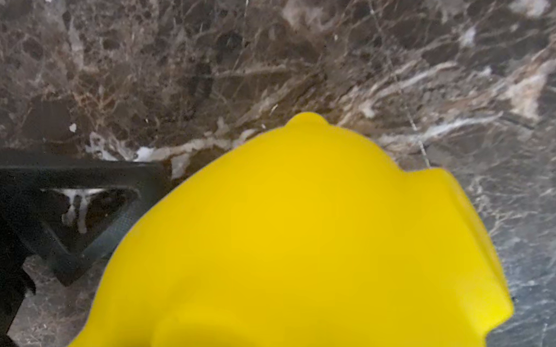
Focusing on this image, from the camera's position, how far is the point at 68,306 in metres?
0.185

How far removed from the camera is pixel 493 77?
155mm

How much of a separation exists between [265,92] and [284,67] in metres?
0.012

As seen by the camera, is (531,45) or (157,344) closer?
(157,344)

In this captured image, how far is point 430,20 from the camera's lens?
152 millimetres

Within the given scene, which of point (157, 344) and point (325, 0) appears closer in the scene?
point (157, 344)

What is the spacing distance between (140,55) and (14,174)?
71 millimetres

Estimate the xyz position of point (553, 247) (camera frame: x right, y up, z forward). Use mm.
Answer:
(108, -29, 168)

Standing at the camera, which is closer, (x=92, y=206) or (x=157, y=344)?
(x=157, y=344)

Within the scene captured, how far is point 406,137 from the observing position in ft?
0.527

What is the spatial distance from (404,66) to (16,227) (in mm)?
174

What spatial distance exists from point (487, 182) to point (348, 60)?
72 mm

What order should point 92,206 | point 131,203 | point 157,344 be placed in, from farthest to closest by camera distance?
point 92,206 → point 131,203 → point 157,344

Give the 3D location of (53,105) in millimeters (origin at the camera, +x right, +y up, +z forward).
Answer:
(-108, 31, 162)

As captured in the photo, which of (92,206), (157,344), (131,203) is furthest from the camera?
(92,206)

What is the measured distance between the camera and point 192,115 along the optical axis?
161 millimetres

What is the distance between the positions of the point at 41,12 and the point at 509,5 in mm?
185

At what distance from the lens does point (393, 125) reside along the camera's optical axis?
16.0 centimetres

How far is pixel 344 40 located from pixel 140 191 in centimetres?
9.9

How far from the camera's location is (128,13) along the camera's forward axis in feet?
0.503

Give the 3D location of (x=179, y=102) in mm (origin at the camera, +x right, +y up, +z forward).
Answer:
(-45, 29, 160)

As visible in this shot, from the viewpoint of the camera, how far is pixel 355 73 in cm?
15.6

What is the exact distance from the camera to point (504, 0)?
150mm
